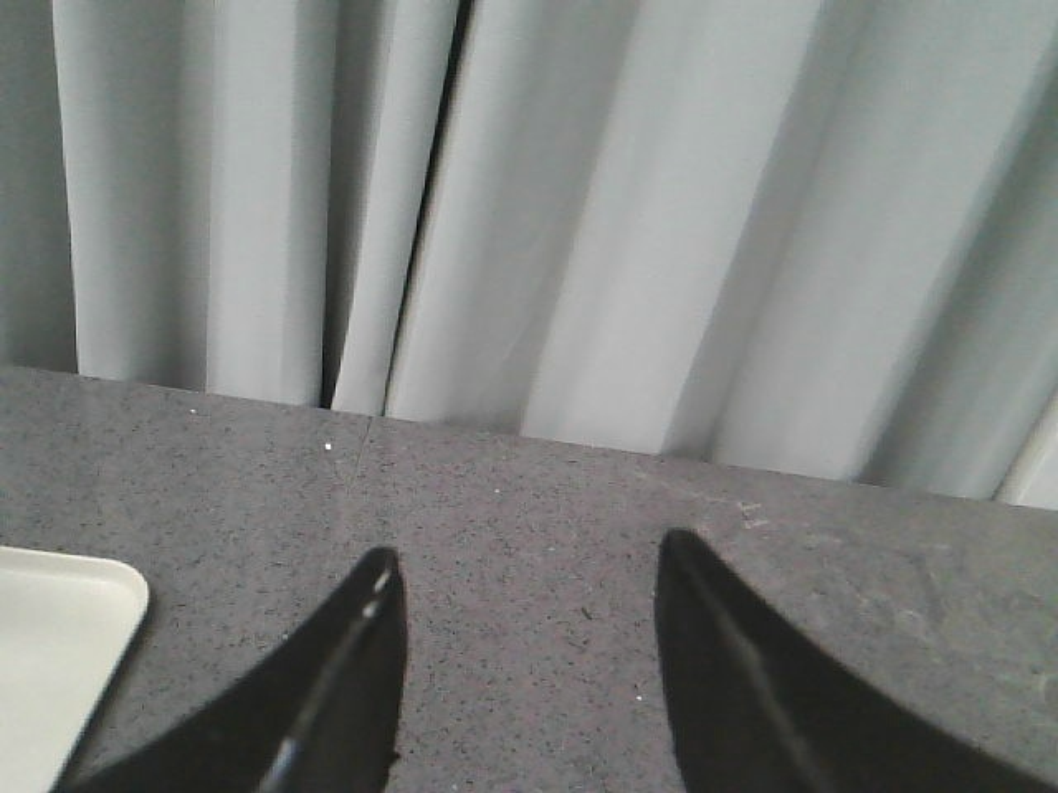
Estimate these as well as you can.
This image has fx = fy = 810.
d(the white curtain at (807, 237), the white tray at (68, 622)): 55.3 centimeters
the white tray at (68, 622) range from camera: 43.9 centimeters
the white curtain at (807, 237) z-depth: 62.9 centimeters
